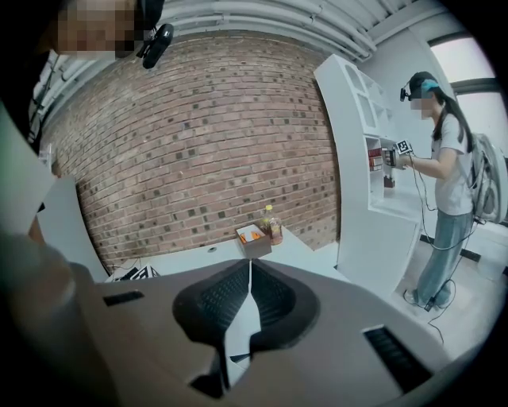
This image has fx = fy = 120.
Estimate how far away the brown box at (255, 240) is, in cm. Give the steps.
Physical size: about 12.9 cm
Edges: (241, 245), (269, 236)
Apparent size = sqrt((269 - 241)^2 + (245 - 236)^2) = 29 px
Depth = focal length * physical size / apparent size = 120 * 12.9 / 29 = 53.4 cm
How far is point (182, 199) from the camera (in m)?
0.660
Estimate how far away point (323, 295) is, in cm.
5.0
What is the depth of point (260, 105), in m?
0.678
